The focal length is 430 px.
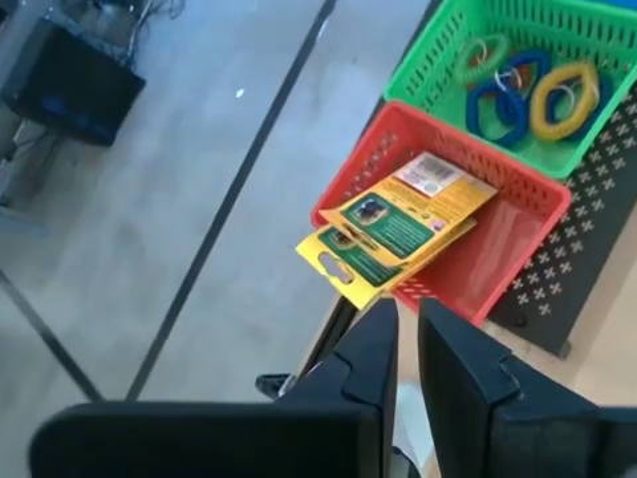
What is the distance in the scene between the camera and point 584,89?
28.4 cm

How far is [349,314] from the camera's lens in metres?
0.52

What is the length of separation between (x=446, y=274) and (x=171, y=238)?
1.93 meters

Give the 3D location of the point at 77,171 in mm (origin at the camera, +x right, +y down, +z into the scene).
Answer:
(-1438, -403, 2742)

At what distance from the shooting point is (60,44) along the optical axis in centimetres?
227.2

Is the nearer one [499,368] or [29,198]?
[499,368]

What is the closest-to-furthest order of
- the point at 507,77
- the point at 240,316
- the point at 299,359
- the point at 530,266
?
the point at 530,266
the point at 507,77
the point at 299,359
the point at 240,316

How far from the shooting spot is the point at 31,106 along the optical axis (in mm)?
2257

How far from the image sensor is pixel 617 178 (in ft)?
0.88

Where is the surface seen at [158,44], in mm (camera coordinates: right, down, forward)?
(-942, -1157, 2667)

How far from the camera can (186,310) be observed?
1.90 m

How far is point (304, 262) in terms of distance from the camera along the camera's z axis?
1.62 metres

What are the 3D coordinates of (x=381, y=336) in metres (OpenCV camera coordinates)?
(0.012, 0.018, 0.080)

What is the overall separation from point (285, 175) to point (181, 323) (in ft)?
2.53

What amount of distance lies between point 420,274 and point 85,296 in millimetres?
2383

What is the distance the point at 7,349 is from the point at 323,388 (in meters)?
3.15

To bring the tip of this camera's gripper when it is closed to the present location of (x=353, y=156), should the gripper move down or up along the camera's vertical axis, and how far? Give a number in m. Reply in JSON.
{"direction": "up", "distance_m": 0.084}

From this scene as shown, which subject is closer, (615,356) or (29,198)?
(615,356)

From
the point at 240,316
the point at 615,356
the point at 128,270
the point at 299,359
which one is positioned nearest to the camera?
the point at 615,356

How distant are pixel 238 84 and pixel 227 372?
4.416 feet

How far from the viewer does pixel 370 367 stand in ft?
0.22

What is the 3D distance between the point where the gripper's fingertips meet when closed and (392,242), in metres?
0.18

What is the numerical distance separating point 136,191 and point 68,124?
0.51 metres

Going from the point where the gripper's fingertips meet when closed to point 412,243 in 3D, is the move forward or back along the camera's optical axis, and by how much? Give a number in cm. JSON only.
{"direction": "forward", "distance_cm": 17.2}

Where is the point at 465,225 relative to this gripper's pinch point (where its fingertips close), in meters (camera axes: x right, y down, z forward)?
(0.084, -0.030, 0.193)

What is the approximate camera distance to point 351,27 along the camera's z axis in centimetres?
184.1
